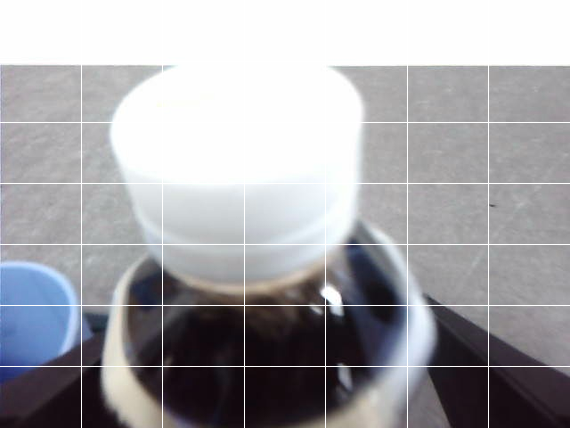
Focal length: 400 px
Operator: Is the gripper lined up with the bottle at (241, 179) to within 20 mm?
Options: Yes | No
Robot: No
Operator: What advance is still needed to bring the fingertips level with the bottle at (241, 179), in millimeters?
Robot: 7 mm
